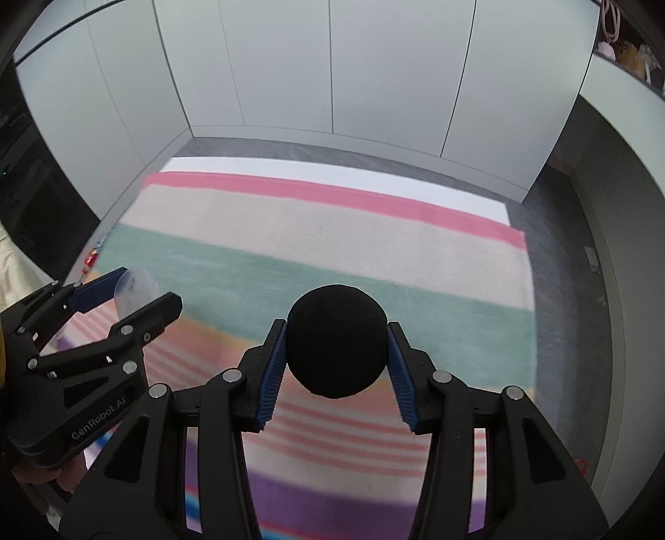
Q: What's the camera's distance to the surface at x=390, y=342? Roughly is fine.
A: 4 inches
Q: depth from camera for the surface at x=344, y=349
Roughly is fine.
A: 4 inches
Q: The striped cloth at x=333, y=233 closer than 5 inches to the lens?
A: No
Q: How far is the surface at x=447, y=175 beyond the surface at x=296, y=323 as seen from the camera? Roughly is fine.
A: 35 inches
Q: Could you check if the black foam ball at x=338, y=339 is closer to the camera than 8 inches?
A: Yes
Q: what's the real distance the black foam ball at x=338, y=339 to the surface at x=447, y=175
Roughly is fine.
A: 43 inches
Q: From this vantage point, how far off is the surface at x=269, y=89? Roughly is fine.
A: 35 inches
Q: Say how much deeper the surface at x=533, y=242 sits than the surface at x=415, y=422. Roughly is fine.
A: 30 inches
